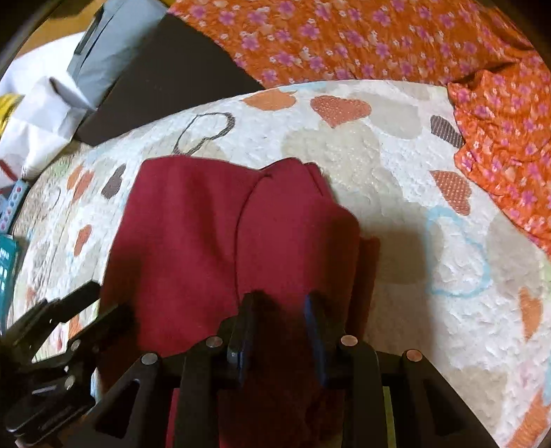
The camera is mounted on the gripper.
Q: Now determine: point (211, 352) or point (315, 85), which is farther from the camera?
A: point (315, 85)
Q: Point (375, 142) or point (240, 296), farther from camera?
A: point (375, 142)
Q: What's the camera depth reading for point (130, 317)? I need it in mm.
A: approx. 123 mm
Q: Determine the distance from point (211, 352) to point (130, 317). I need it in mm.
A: approx. 104 mm
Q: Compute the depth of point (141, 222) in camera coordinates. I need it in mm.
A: approx. 162 mm
